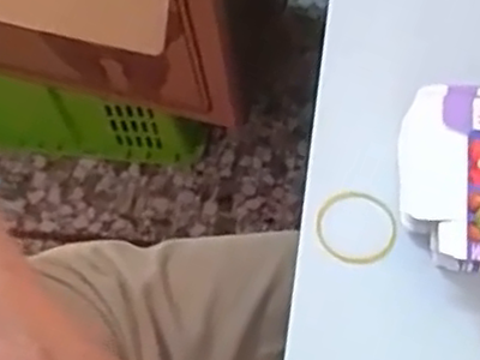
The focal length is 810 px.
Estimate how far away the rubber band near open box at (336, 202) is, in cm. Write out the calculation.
Edge pixels: (313, 227), (397, 227)
Physical size ≈ 4.6 cm
Size in pixels = 397 − 313 = 84 px
Depth = focal length × physical size ÷ size in pixels = 810 × 4.6 ÷ 84 = 44.4 cm
